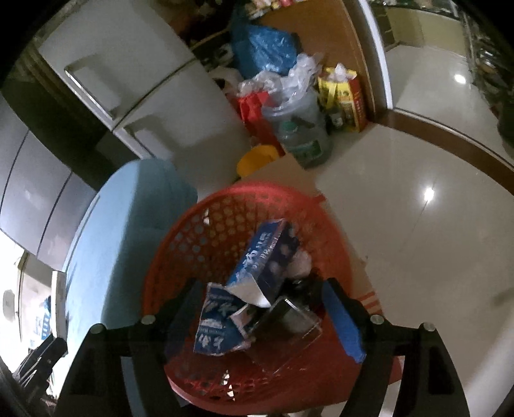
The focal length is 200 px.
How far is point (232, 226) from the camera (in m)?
0.267
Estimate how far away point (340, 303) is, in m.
0.086
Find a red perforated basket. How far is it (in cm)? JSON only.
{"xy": [206, 243], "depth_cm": 27.2}
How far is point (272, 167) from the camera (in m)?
0.402
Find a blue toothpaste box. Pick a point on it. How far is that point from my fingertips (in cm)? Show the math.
Where the fingertips would meet: pixel (261, 279), depth ~ 12.9 cm
Blue toothpaste box: pixel (256, 281), depth ~ 17.9 cm
Forward = object depth - fingertip depth = 17.9 - 12.9 = 5.0 cm
Right of the fingertips ~ -0.5 cm
Down from the fingertips ~ 1.5 cm
Straight-line distance = sqrt(forward**2 + right**2 + down**2) = sqrt(5.0**2 + (-0.5)**2 + 1.5**2) = 5.2 cm
